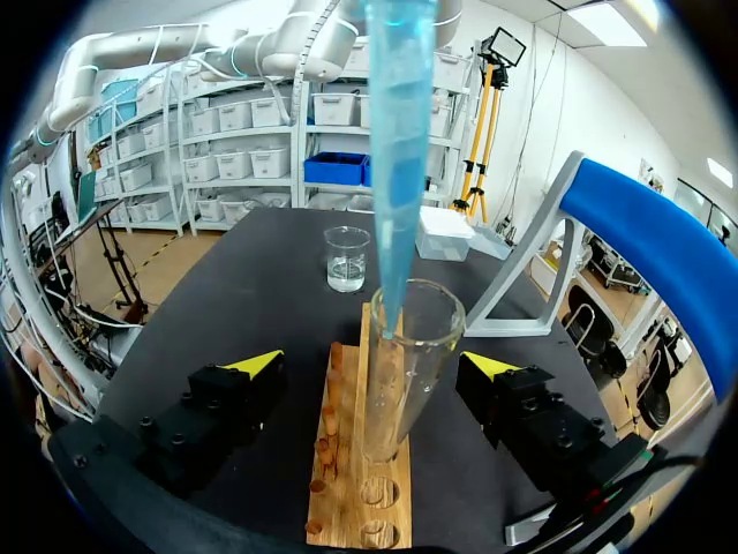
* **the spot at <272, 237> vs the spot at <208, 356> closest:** the spot at <208, 356>
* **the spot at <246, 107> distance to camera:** 1.38 meters
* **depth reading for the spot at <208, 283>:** 0.34 meters
